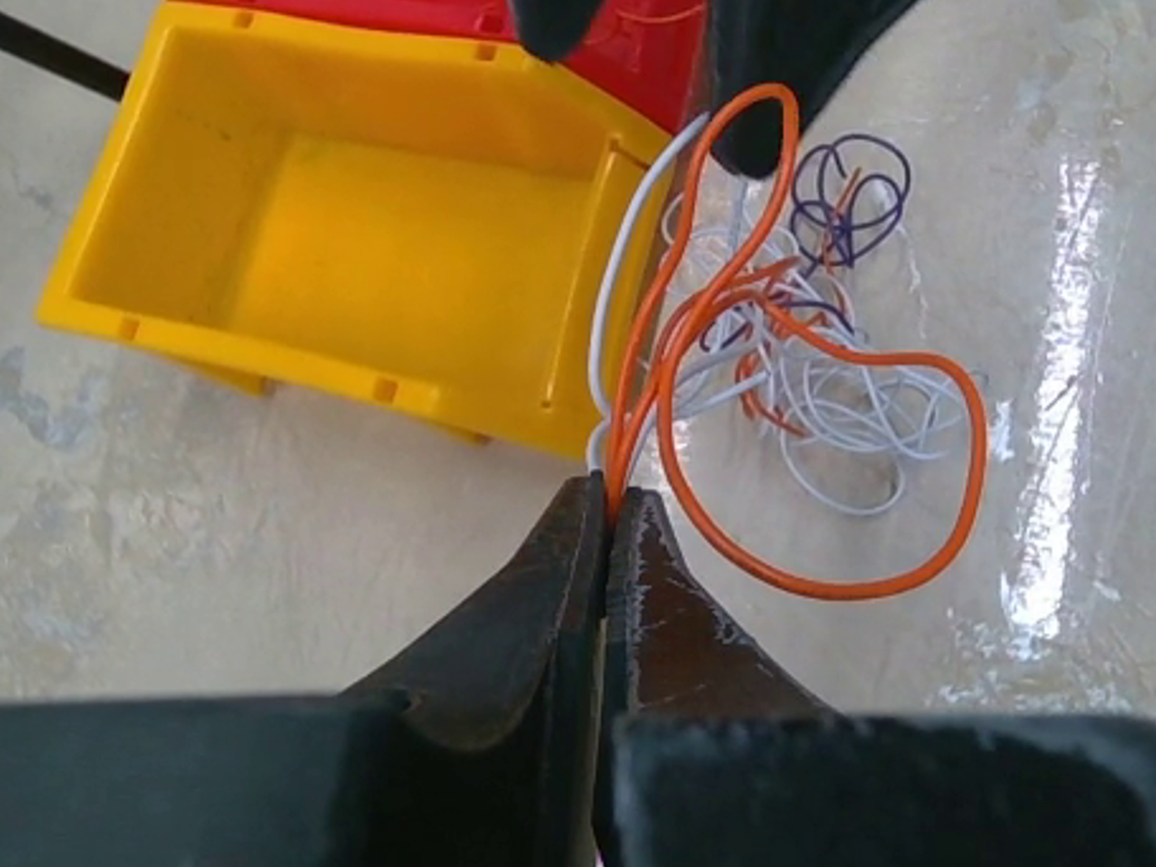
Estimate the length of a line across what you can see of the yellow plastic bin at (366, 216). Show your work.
Physical span ≈ 11.7 cm
Edges: (311, 384), (400, 36)
Span in the image = √((400 − 311)² + (384 − 36)²) = 359 px
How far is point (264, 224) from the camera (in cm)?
39.6
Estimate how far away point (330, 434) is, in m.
0.371
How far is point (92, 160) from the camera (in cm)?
41.8
